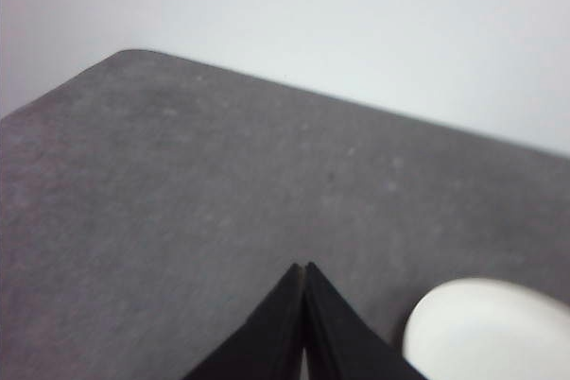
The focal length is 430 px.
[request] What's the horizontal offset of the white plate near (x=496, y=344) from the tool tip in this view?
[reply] With respect to the gripper tips, the lateral displacement of the white plate near (x=496, y=344) is 14.8 centimetres right.
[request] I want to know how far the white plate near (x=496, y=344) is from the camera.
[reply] As far as I can tell, the white plate near (x=496, y=344) is 33.5 centimetres from the camera.
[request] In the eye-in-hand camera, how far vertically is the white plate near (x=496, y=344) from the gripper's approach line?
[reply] Seen from the wrist camera, the white plate near (x=496, y=344) sits off the gripper axis vertically, at 17.1 centimetres down.
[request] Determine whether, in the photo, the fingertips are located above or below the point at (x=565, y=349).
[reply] The fingertips appear above the point at (x=565, y=349) in the photo.
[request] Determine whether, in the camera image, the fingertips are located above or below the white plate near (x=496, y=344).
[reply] The fingertips appear above the white plate near (x=496, y=344) in the camera image.
